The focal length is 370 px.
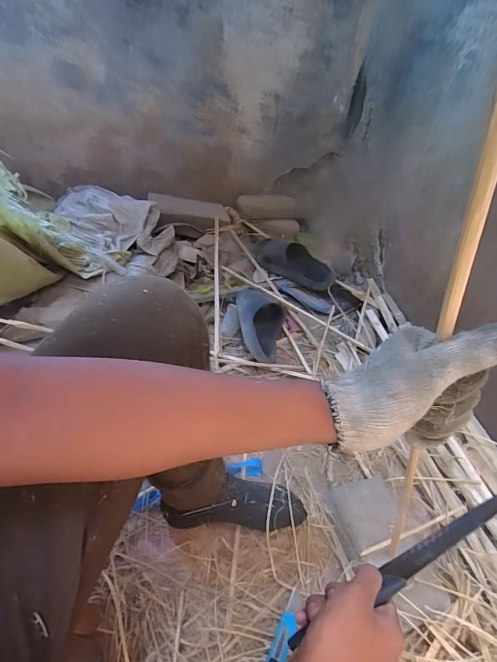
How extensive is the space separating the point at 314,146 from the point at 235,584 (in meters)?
1.245

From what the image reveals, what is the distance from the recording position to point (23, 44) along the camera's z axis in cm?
93.8

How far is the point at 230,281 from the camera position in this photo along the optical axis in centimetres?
109.9

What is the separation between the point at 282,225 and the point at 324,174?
23.2cm

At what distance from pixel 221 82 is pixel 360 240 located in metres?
0.624

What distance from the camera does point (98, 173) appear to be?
3.825ft

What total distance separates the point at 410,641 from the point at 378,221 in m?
0.959

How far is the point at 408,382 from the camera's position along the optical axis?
0.793 ft

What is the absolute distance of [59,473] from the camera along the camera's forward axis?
0.766 ft

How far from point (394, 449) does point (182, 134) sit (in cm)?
107.8

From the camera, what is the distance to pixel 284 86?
1112mm

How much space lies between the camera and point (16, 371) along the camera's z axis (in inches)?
8.70

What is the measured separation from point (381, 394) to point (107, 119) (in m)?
1.169

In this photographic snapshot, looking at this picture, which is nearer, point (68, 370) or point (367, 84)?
point (68, 370)

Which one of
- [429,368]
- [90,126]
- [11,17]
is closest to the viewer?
[429,368]

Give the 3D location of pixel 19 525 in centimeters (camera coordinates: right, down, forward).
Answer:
(-16.9, 14.4, 27.0)

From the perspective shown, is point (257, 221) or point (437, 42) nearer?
point (437, 42)

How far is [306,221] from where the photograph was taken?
1.337m

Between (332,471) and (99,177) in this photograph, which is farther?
(99,177)

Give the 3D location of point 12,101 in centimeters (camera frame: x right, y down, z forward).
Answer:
(-65.8, -64.1, 101.7)

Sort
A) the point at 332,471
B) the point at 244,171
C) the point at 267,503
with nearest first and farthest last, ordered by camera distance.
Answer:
the point at 267,503, the point at 332,471, the point at 244,171

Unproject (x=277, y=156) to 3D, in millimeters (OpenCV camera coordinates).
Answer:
(98, -598, 1248)

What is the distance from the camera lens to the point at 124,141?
1.120 meters
